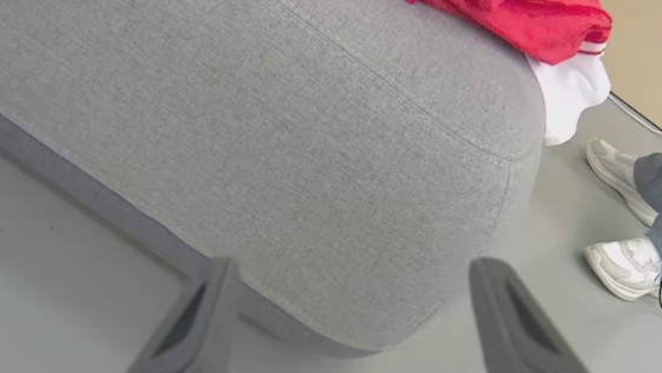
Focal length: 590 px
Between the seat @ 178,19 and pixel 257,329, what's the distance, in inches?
13.4 in
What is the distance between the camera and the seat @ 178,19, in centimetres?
40.7 cm
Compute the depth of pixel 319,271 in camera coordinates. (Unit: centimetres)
46.9 cm
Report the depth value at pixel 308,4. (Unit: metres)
0.402 m
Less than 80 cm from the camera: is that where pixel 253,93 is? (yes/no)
yes
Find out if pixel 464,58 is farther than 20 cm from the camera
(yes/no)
yes
